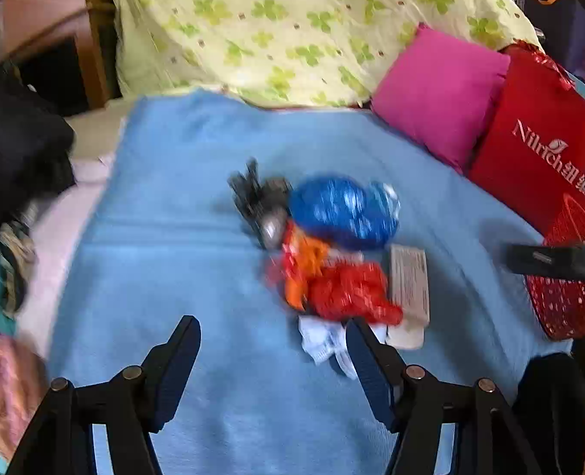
Operator: Can you tell how far the surface at (344, 35) is from the camera?
Robot: 76.1 cm or so.
Operator: distance from the surface at (447, 57) to the surface at (344, 35)?
Robot: I'd say 46.2 cm.
Operator: Is the surface at (447, 57) further away from the camera than the surface at (356, 419)?
Robot: yes
Operator: Compute the depth of the surface at (240, 395) in camera coordinates.
Robot: 19.8 cm, roughly.
Operator: Depth comparison between the surface at (212, 180) and the surface at (314, 412): which is farther?
Robot: The surface at (212, 180) is deeper.
Operator: In this picture, how far from the camera is the surface at (316, 80)?
Robot: 77.9 cm, roughly.
Operator: Can you estimate how far the surface at (240, 395) is from the surface at (316, 80)?
Robot: Somewhere around 89.6 cm.
Operator: In the actual world, the surface at (314, 412) is how far from the surface at (356, 419)?
Robot: 3.8 cm or so.
